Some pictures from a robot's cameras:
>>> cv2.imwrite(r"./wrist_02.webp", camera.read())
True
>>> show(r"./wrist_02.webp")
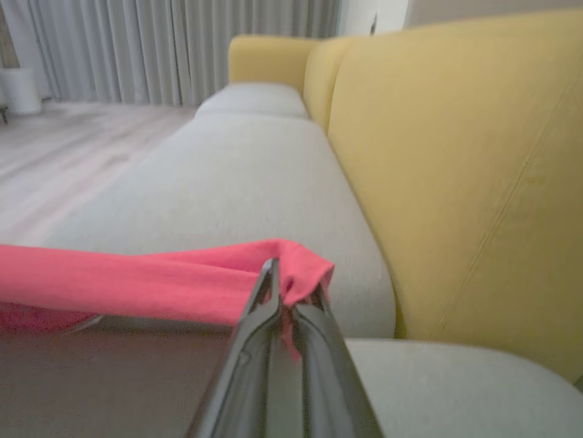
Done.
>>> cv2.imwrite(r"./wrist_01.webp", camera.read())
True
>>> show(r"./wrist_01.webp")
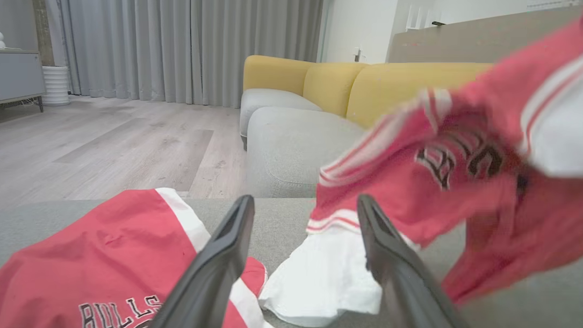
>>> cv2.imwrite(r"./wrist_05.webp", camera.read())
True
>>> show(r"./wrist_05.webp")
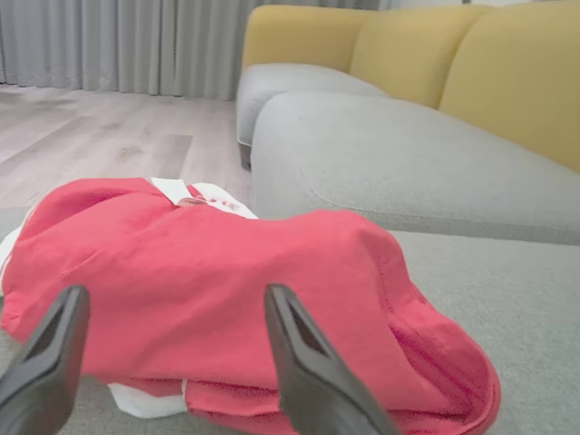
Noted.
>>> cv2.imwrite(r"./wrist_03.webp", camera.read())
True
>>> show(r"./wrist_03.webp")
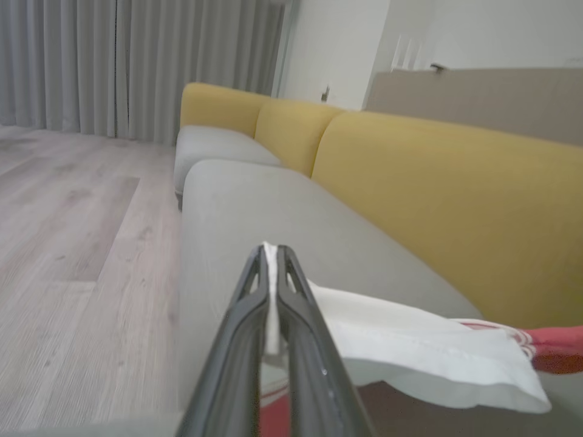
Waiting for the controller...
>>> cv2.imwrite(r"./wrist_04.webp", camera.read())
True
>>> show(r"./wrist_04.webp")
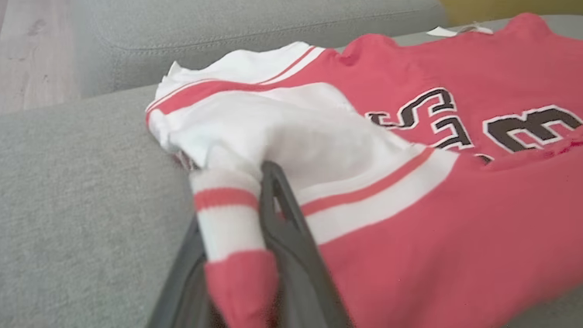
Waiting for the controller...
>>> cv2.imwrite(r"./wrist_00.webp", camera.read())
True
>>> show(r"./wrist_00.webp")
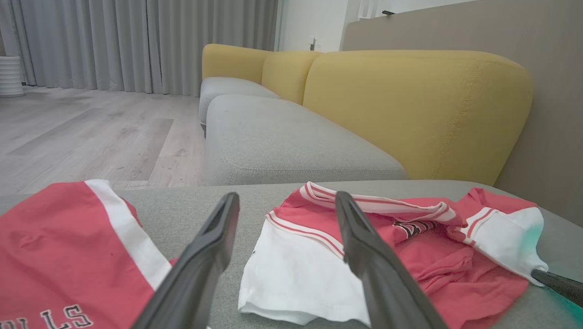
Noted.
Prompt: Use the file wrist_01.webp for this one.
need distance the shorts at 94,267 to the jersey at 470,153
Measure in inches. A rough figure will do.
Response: 11 in

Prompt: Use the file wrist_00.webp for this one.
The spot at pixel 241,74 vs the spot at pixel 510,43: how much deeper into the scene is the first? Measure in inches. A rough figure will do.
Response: 70 in

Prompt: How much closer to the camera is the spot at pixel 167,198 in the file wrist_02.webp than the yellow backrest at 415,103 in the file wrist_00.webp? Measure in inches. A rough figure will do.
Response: 10 in

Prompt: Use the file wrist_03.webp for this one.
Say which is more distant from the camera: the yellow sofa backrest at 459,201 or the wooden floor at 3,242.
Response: the wooden floor

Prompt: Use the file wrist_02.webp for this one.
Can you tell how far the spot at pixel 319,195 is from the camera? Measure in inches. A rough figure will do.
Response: 24 in

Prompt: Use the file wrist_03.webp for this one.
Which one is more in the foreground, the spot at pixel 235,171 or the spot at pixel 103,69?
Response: the spot at pixel 235,171

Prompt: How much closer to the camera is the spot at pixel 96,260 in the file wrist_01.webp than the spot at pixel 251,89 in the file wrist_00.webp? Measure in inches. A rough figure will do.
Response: 65 in

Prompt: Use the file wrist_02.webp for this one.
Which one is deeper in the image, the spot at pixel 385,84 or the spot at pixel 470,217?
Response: the spot at pixel 385,84

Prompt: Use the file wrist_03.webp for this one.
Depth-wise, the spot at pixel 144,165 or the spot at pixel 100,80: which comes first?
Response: the spot at pixel 144,165

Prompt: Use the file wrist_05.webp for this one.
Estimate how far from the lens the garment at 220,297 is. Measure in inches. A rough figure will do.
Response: 7 in

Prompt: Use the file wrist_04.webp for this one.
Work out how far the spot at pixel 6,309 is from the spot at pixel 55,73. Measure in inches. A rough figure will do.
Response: 39 in

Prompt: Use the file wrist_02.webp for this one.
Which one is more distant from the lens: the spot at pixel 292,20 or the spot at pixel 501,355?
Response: the spot at pixel 292,20

